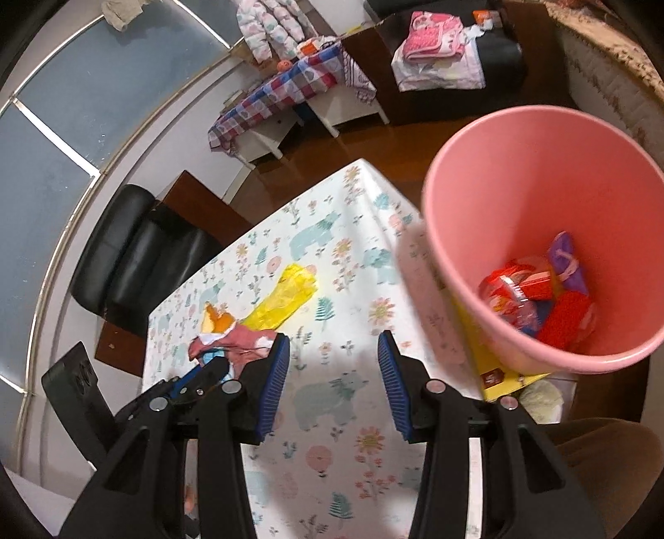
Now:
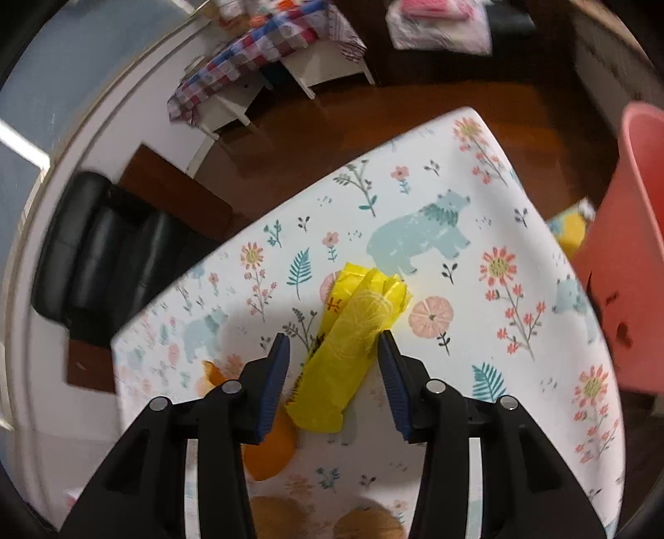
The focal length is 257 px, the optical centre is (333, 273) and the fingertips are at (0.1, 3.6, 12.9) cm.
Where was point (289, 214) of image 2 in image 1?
[261, 228]
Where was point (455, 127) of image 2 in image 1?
[346, 173]
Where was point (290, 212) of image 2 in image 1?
[261, 227]
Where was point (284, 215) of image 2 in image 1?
[258, 229]
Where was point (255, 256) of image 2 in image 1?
[243, 251]
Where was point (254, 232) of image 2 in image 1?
[244, 238]
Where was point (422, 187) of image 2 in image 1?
[320, 211]
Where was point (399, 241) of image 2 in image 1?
[303, 240]
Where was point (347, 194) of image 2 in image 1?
[286, 217]
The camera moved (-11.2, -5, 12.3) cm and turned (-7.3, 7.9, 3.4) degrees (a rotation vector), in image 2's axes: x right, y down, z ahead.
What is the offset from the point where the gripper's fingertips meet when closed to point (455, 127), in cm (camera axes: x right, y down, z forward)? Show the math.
Match in image 1: (346, 173)
Lens distortion: too large to triangulate
Estimated depth ~ 13.7 cm
Right of the camera ~ 8.3 cm
Down from the camera ~ -9.8 cm
From the fingertips = (right, down, depth) - fingertips = (8.3, -9.8, 13.7) - (0.1, 3.6, 12.9) = (8.2, -13.4, 0.8) cm
Would the fingertips close on that exact spot? no
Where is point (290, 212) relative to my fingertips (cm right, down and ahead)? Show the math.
Match in image 1: (261, 227)
Lens distortion: small
Without the rotation = (261, 227) rotated by (7.3, -7.9, -3.4) degrees = (214, 195)
Disparity in x = 214 - 290 = -76 px
Pixels from centre = 214 - 333 = -119 px
Depth = (focal length * move right - pixels from centre * move ahead) / disparity = (257 * (-11.2) - (-119) * 12.3) / (-76) = (-2878.4 - (-1463.7)) / (-76) = -1414.7 / (-76) = 18.6 cm
Right of the camera = (x - centre x) * depth / focal length = (290 - 333) * 18.6 / 257 = -3.1 cm
Down from the camera = (y - centre y) * depth / focal length = (212 - 273) * 18.6 / 257 = -4.4 cm
From the fingertips = (right, down, depth) - fingertips = (-3.1, -4.4, 18.6) - (0.1, 3.6, 12.9) = (-3.2, -8.0, 5.7) cm
Would the fingertips close on that exact spot? no
